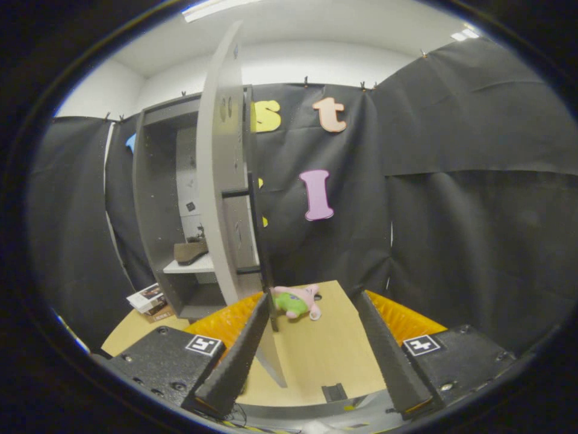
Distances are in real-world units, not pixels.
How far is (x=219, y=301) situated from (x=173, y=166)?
673 mm

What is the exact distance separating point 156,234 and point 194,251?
0.161m

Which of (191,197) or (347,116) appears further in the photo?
(347,116)

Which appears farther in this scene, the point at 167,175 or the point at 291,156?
the point at 291,156

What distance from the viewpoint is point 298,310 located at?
67.7 centimetres

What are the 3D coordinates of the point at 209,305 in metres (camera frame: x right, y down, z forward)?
(-0.321, 0.392, 0.638)

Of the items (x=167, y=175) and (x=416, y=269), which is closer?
(x=167, y=175)

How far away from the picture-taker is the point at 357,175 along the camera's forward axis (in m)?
1.095

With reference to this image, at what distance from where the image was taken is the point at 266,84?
0.984 metres

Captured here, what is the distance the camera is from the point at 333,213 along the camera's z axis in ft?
3.639

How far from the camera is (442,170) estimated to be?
0.598m

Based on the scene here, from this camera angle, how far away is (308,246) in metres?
1.123

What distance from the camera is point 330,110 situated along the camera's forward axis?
1.032 metres

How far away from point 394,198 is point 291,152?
67.7cm

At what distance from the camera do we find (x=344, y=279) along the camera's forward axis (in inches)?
46.09

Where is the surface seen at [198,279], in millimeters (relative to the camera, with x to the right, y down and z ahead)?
(-445, 343, 823)

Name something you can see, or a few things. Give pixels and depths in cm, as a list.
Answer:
- pale wooden worktop [314,355]: 45.2 cm
- plush toy [297,301]: 69.7 cm
- grey shoe cabinet [160,198]: 60.9 cm
- brown shoe [190,251]: 59.0 cm

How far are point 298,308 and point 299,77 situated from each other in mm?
1553
